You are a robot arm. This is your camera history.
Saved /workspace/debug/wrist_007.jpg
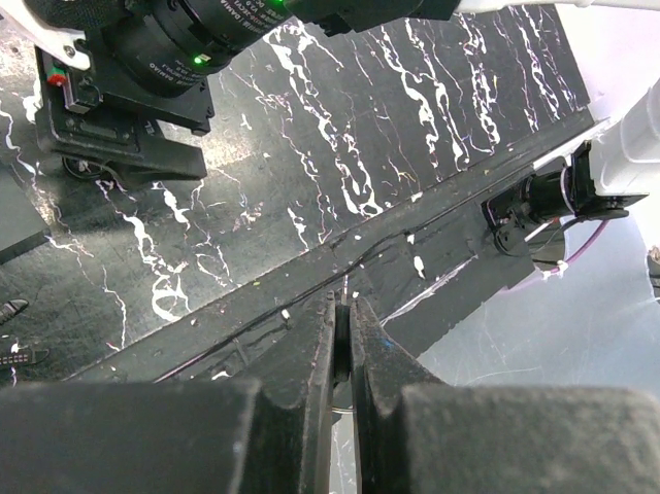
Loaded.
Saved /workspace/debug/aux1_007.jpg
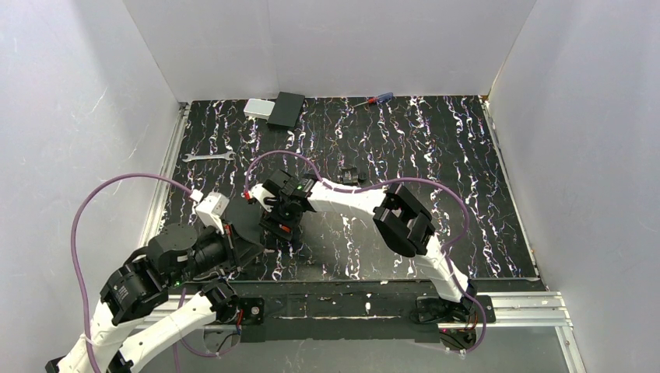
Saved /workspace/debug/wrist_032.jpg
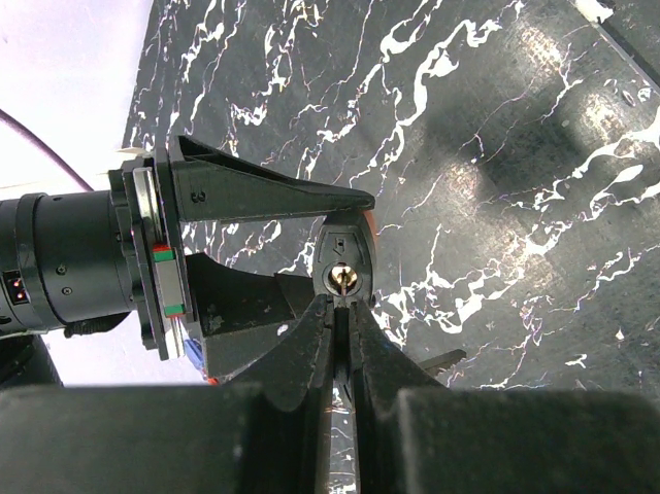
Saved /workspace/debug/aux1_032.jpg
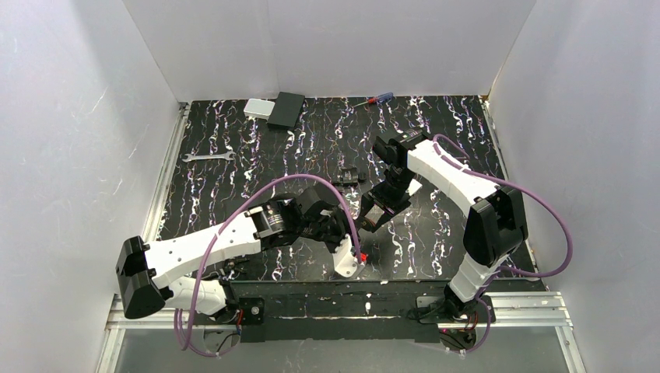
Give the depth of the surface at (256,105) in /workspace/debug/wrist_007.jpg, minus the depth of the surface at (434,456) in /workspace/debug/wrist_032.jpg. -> 38.7 centimetres.
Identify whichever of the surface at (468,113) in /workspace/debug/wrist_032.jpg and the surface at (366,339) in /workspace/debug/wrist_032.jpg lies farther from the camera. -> The surface at (468,113) in /workspace/debug/wrist_032.jpg.
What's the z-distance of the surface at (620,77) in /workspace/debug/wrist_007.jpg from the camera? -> 70.0 centimetres.
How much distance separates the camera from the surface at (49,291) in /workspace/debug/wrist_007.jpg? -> 32.1 centimetres.
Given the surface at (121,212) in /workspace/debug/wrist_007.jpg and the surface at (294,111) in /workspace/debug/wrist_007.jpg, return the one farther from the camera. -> The surface at (294,111) in /workspace/debug/wrist_007.jpg.
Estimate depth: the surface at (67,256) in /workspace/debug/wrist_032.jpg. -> 18.1 centimetres.
